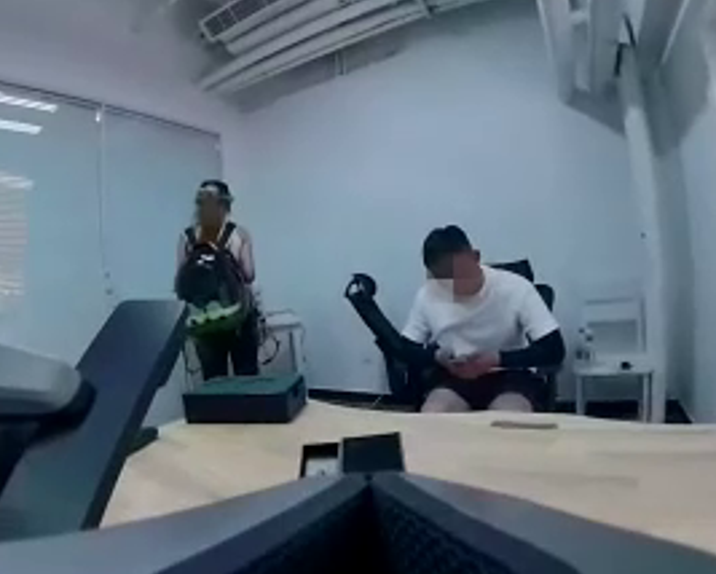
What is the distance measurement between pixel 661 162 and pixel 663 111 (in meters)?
0.268

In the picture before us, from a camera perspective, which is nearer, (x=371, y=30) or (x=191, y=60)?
(x=371, y=30)

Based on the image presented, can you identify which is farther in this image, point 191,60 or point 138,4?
point 191,60

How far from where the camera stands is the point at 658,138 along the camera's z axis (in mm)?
1677

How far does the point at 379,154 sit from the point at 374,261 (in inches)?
30.13

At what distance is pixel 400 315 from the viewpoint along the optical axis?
2.776 m

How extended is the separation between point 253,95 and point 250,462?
347.7cm

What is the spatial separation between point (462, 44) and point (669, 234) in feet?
5.773

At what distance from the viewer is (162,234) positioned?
284.9 centimetres

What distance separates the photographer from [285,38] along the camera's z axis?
2553mm

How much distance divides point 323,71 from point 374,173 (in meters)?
1.002

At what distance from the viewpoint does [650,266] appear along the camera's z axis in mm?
1642

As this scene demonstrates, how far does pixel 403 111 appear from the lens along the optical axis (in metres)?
2.666

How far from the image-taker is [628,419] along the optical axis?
1959 mm

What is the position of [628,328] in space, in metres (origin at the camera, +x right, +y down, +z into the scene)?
(1.503, 0.239, 1.990)

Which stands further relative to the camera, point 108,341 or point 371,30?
point 371,30

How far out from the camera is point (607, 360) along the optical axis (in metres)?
1.797

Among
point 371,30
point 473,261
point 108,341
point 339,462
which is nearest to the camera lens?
point 108,341

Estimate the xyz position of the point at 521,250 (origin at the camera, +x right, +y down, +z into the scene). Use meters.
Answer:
(0.991, -0.218, 2.340)

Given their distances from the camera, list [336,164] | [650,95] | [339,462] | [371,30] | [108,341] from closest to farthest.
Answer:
[108,341]
[339,462]
[650,95]
[371,30]
[336,164]

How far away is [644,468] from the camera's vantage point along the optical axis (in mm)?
433

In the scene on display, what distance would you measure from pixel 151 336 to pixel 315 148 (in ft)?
10.062

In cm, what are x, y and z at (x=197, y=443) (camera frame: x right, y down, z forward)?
(-29.8, 29.0, 70.1)
